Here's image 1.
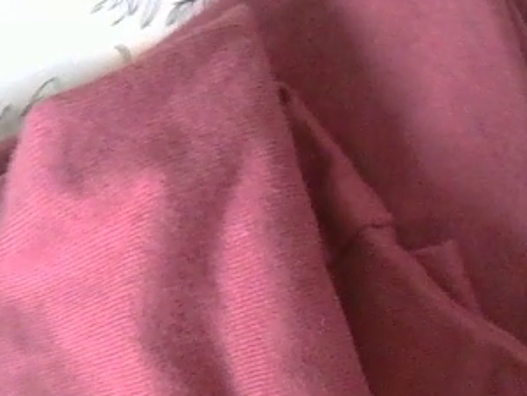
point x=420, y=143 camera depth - 110 mm
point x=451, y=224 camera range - 108 mm
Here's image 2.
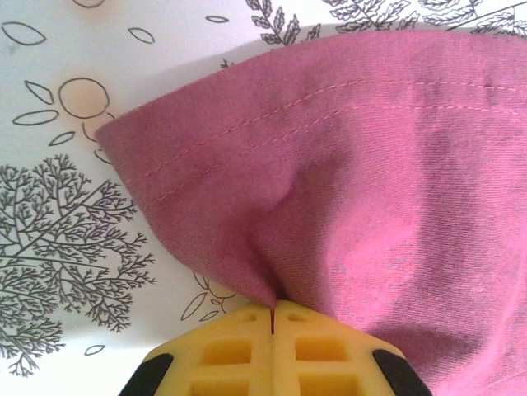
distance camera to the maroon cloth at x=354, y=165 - 85 mm
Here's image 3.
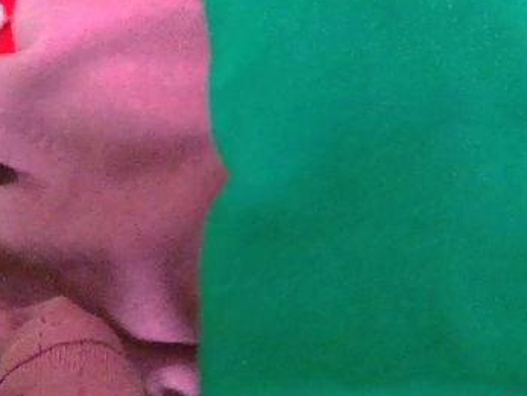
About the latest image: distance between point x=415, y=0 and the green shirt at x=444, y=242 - 40 mm
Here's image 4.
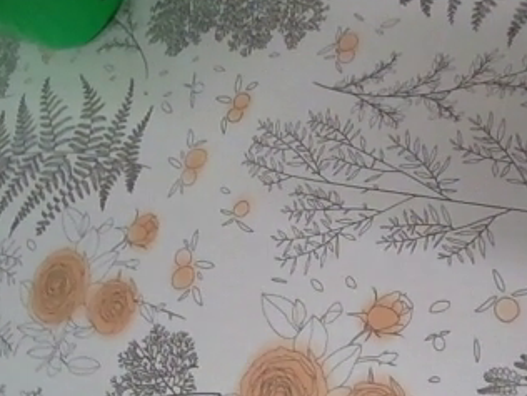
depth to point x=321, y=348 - 264 mm
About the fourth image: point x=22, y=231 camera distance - 385 mm
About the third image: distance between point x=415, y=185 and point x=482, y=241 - 15 mm
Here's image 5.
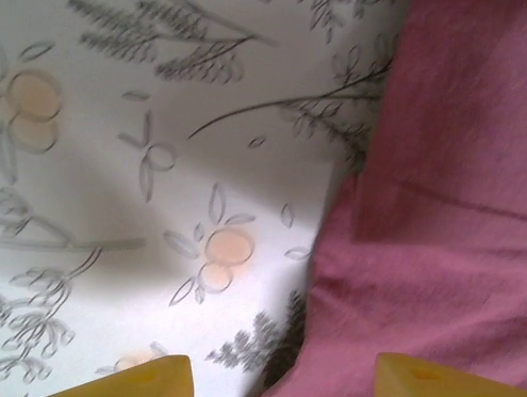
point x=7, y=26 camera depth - 87 mm
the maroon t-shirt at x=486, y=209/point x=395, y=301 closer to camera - The maroon t-shirt at x=486, y=209
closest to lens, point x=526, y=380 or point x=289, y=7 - Point x=289, y=7
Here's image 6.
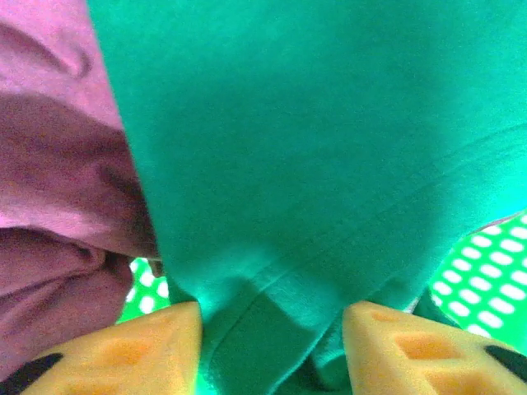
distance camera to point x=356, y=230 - 82 mm
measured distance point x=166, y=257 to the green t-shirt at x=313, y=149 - 43 mm
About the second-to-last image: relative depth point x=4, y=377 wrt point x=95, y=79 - 20 mm
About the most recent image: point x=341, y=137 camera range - 75 mm
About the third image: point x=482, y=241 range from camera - 101 mm
